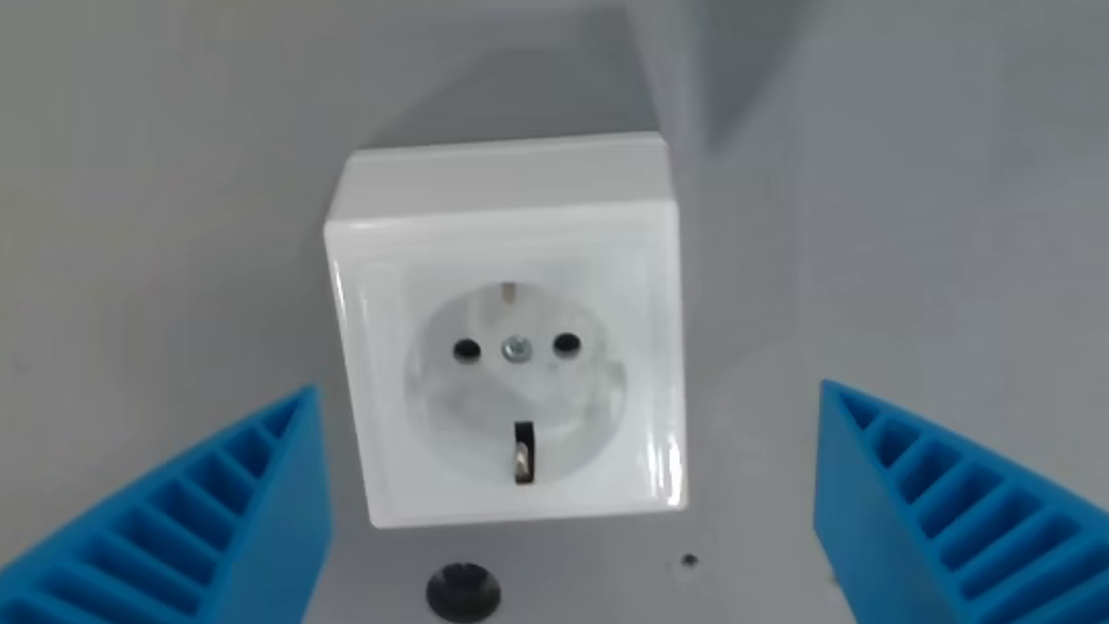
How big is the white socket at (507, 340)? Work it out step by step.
Actual size ~ 7.5 cm
Edges: (496, 142), (518, 519)
Apparent size = sqrt((518 - 496)**2 + (519 - 142)**2) = 378 px
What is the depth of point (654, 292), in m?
0.215
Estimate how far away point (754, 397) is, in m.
0.278
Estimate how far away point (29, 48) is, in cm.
24.4
